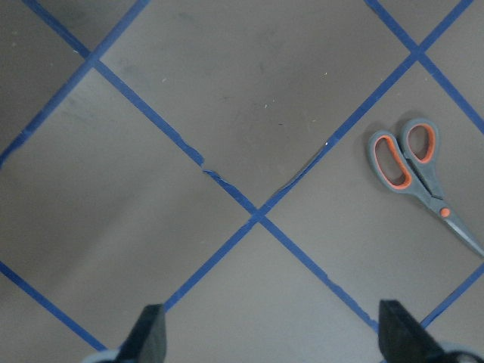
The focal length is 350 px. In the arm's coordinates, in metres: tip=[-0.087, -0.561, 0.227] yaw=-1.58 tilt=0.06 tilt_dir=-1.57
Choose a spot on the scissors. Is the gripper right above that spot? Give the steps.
Scissors: at (420, 183)
Going straight down, the gripper lands at: (244, 213)
Error right in the picture ≈ 0.191 m
Error up in the picture ≈ 0.030 m
Picture right, in the arm's axes = (cos(yaw), sin(yaw)) = (cos(-1.58), sin(-1.58)) = (-0.009, -1.000)
Picture up, in the arm's axes = (-sin(yaw), cos(yaw)) = (1.000, -0.009)
Move = error right × picture right + error up × picture up = 0.191 × (-0.009, -1.000) + 0.030 × (1.000, -0.009) = (0.028, -0.191) m
Target = tip + move = (-0.087, -0.561) + (0.028, -0.191) = (-0.059, -0.752) m
Length of the move = √(0.028² + (-0.191)²) = 0.193 m
Lined up (within 0.02 m)? 0.193 ≥ 0.02, so no
